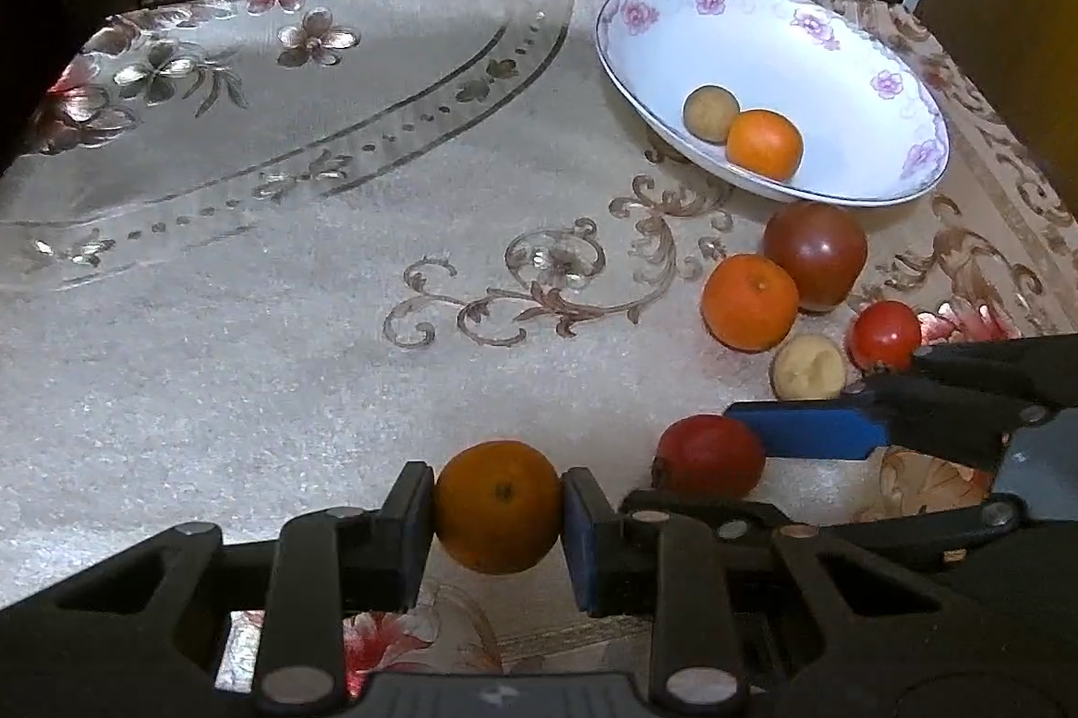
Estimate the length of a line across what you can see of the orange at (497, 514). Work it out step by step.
Physical size ≈ 2.9 cm
Edges: (497, 440), (497, 574)
Apparent size = 574 − 440 = 134 px
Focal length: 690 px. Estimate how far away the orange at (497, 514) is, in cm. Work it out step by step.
Depth = focal length × physical size ÷ apparent size = 690 × 2.9 ÷ 134 = 14.9 cm
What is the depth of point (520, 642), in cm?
17.9
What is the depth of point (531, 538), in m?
0.141
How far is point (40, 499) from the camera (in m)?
0.177
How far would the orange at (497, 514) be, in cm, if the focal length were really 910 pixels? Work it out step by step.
Depth = focal length × physical size ÷ apparent size = 910 × 2.9 ÷ 134 = 19.7 cm
